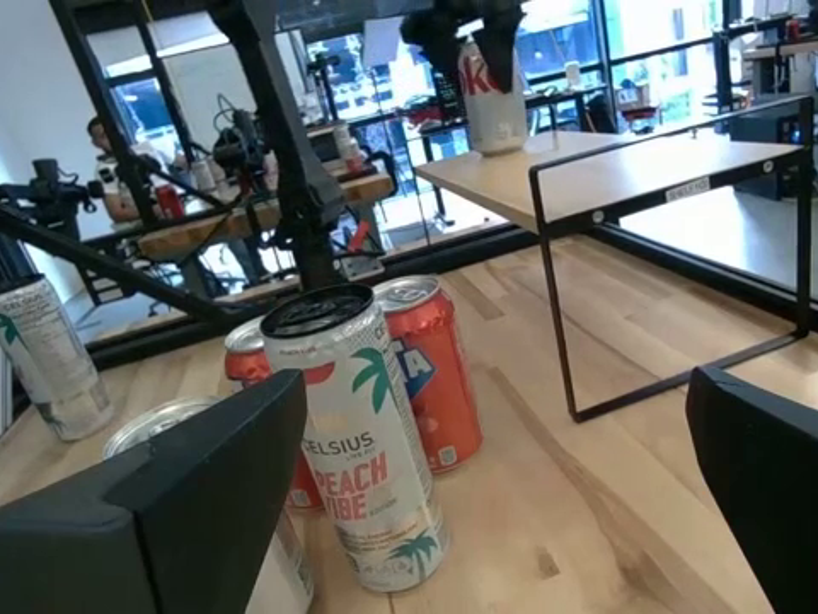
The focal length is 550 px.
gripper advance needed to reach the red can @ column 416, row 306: 0.213 m
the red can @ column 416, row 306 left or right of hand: left
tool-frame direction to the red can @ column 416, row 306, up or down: down
